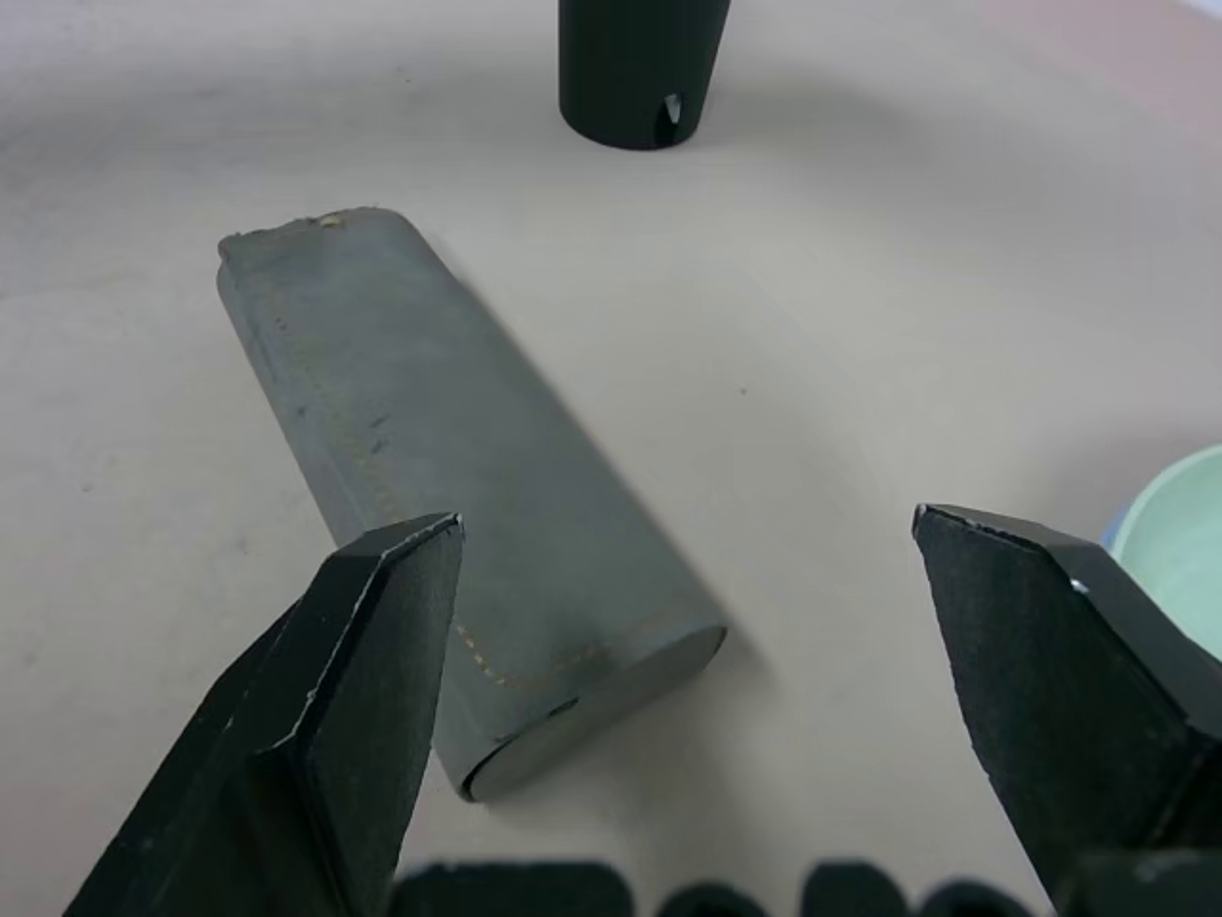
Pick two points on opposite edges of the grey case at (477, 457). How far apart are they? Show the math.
Actual span ≈ 5.3 cm
Endpoints: (333, 530), (565, 414)
Span in pixels = sqrt((565 - 333)^2 + (530 - 414)^2) = 259 px
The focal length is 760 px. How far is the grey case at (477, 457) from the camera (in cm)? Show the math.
Depth = focal length * actual span / span in pixels = 760 * 5.3 / 259 = 15.6 cm
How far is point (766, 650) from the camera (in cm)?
15.4
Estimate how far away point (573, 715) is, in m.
0.12
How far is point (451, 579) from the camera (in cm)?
11.2
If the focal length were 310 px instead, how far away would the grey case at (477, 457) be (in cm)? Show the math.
Depth = focal length * actual span / span in pixels = 310 * 5.3 / 259 = 6.3 cm
